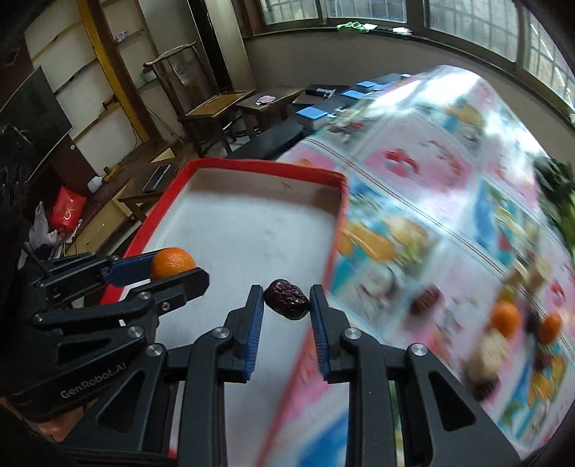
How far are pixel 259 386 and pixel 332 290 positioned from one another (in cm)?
10.0

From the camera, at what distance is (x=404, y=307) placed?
0.523 ft

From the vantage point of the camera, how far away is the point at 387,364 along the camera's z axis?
65mm

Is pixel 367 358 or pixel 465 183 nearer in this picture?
pixel 367 358

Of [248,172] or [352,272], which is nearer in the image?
[352,272]

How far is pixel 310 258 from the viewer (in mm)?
196

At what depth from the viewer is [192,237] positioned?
226 millimetres

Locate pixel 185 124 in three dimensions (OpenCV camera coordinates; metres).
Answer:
(-0.702, -0.794, 1.304)

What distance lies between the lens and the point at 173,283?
0.111 meters

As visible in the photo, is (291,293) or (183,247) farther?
(183,247)

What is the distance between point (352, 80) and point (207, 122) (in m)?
0.940

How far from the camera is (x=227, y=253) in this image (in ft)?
0.688

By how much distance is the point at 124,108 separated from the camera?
1.168 m

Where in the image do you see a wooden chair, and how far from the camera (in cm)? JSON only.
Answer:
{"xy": [176, 68], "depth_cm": 105.0}

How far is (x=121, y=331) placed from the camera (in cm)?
7.0

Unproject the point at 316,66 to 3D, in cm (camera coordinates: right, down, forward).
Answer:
(21.4, -115.0, 115.6)

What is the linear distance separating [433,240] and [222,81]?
5.893 ft

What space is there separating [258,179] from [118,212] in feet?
5.121
